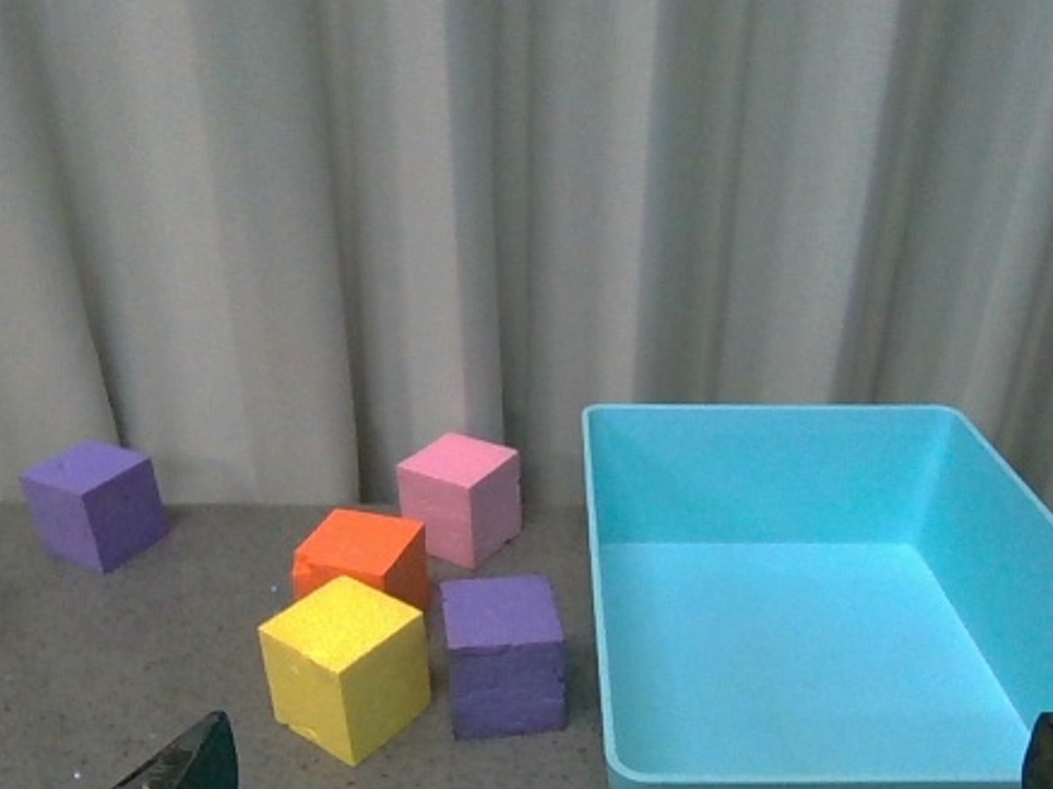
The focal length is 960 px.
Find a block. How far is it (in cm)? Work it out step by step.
Pixel: (347, 655)
Edges: (298, 602), (399, 731)
Apparent size = sqrt((399 - 298)**2 + (731 - 602)**2) = 164 px
Physical size ~ 8.3 cm
Depth = focal length * physical size / apparent size = 960 * 8.3 / 164 = 48.6 cm
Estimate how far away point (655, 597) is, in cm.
59.4
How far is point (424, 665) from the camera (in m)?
0.495
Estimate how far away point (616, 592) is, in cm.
59.9
